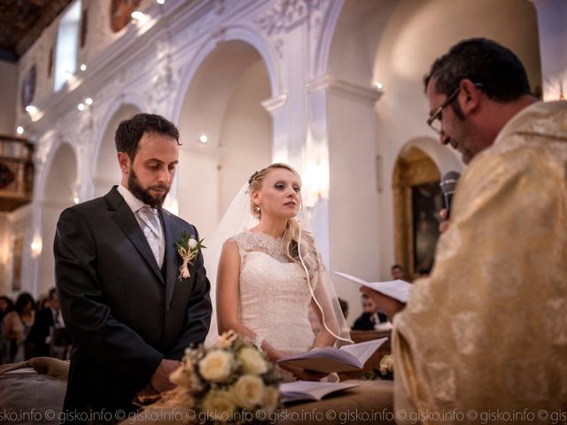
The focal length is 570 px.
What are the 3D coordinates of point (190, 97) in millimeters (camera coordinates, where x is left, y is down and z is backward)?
(1691, -2076, -10305)

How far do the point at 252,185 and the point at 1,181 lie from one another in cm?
1572

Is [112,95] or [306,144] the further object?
[112,95]

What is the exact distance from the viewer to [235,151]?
38.4ft

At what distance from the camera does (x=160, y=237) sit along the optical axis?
258 cm

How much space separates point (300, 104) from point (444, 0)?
315cm

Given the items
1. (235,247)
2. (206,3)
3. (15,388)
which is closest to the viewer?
(15,388)

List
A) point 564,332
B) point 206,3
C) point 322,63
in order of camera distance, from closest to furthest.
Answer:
point 564,332
point 322,63
point 206,3

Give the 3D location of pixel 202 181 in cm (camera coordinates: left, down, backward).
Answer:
(153, -58, -1078)

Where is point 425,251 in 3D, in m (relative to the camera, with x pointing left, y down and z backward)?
(-2.46, 0.67, -9.84)

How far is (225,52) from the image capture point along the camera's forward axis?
9.76 m

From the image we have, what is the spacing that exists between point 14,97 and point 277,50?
14607 mm

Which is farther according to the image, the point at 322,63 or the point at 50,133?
the point at 50,133

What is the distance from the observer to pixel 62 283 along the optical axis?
223 centimetres

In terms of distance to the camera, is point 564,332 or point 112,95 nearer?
point 564,332

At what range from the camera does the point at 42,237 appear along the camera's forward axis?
52.6ft

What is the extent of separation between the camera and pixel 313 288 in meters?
3.36

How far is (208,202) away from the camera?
35.5 feet

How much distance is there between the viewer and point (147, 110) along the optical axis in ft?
37.5

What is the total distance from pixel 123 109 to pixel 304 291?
1052cm

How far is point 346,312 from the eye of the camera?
684 cm

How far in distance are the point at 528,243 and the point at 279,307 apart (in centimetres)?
184

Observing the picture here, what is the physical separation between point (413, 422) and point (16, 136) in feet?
59.4
